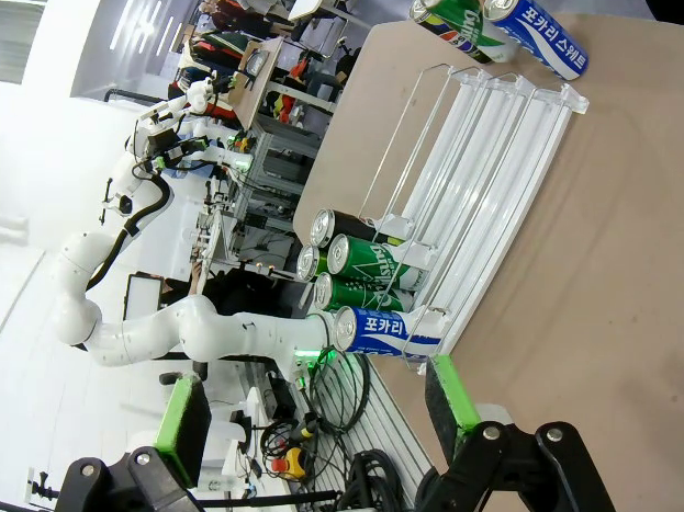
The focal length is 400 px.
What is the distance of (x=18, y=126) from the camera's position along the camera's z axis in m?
2.89

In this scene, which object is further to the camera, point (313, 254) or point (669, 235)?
point (313, 254)

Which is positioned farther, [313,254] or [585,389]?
[313,254]

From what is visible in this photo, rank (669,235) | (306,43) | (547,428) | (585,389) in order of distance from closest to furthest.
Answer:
(547,428), (669,235), (585,389), (306,43)

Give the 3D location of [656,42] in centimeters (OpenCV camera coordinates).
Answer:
(33.1, -22.9, 28.0)

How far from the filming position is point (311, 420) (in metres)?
0.98

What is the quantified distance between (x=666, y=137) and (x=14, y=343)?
381.4 cm

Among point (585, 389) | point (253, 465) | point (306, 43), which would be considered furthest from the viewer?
point (306, 43)

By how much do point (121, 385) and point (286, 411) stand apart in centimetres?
244.8

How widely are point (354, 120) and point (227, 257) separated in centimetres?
248.6

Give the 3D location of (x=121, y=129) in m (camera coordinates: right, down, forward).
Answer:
(-2.189, -1.261, 3.413)

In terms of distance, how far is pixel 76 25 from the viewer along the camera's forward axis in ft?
9.04

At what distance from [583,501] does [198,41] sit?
4287mm

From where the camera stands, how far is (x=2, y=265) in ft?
9.75

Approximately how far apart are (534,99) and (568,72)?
0.06 metres

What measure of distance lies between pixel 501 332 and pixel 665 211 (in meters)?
0.23

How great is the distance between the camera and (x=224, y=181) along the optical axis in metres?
2.93

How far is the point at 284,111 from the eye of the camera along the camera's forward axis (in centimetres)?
389.7

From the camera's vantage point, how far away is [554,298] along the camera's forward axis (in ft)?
1.21

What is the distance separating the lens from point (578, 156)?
36.9 cm

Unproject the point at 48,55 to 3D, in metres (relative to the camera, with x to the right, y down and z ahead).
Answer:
(-2.851, -1.970, 2.761)

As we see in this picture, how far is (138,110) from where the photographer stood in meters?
3.43
